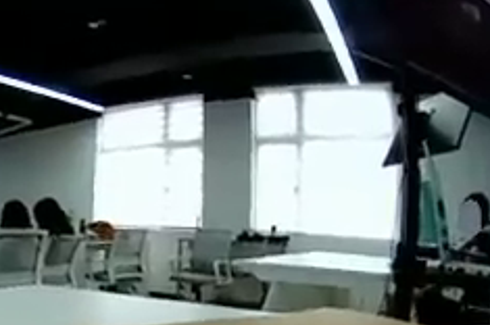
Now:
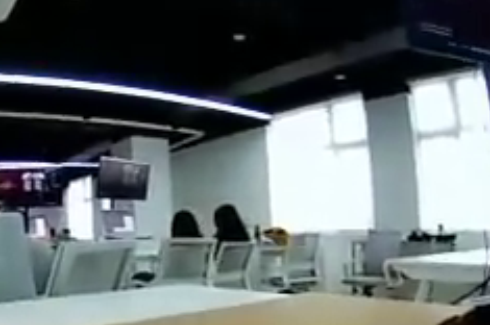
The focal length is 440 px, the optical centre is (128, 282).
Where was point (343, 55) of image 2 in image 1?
[193, 55]
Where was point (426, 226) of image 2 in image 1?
[258, 226]
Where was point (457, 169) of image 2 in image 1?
[296, 175]
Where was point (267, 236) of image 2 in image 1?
[92, 230]
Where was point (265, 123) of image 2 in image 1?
[97, 116]
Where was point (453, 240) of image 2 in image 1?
[286, 242]
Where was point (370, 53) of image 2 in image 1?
[225, 55]
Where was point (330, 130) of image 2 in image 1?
[164, 127]
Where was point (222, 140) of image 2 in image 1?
[50, 130]
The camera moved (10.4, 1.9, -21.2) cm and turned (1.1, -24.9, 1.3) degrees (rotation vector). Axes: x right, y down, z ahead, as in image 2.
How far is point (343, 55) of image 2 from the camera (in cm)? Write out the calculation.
In image 1: (193, 55)
Lens distortion: too large to triangulate
Estimated depth ≈ 371.7 cm
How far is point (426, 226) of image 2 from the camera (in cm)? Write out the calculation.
In image 1: (258, 226)
Lens distortion: too large to triangulate
Estimated depth ≈ 412.1 cm
